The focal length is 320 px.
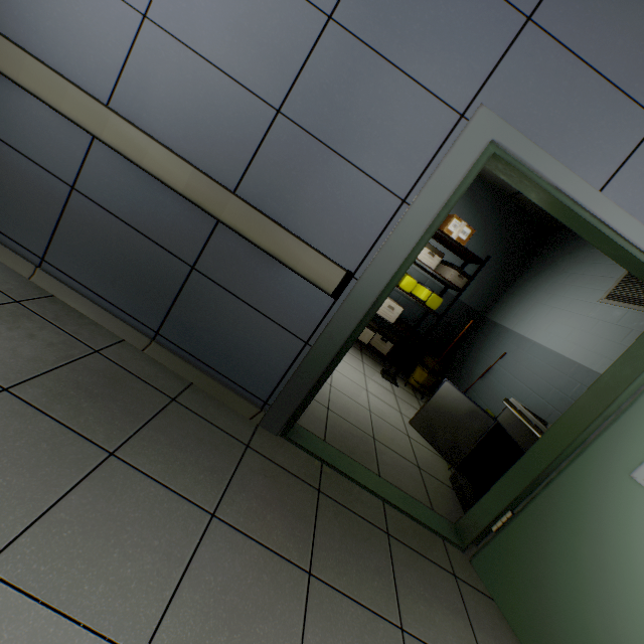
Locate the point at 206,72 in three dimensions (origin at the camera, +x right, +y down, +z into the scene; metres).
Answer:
(-0.60, -1.30, 1.68)

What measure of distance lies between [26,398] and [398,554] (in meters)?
2.02

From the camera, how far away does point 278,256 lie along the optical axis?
71.3 inches

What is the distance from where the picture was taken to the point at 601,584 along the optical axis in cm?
162

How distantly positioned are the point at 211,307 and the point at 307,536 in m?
1.35

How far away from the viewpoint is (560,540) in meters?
1.81

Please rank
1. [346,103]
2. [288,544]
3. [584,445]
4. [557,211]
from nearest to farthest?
[288,544] → [346,103] → [557,211] → [584,445]

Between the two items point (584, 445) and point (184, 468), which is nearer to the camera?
point (184, 468)

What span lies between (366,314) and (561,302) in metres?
3.46

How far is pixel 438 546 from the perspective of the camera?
6.95 ft

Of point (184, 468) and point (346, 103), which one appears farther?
point (346, 103)

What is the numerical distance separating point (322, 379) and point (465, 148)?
4.92 feet

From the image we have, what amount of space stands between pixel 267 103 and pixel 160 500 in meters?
1.95

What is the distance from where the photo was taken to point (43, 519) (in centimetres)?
104

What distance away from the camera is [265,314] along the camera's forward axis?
1.95 m

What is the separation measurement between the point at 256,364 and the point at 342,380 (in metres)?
1.82

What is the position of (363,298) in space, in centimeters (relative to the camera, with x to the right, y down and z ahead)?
(24, -14, 187)

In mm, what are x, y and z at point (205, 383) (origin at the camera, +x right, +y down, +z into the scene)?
(-745, 397, 2064)

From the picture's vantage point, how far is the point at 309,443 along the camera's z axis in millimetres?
2207

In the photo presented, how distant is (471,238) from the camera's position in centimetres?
530

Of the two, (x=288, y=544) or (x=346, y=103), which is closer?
(x=288, y=544)

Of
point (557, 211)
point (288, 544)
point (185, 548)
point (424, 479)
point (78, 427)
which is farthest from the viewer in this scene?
point (424, 479)

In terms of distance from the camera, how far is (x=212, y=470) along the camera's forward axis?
158cm
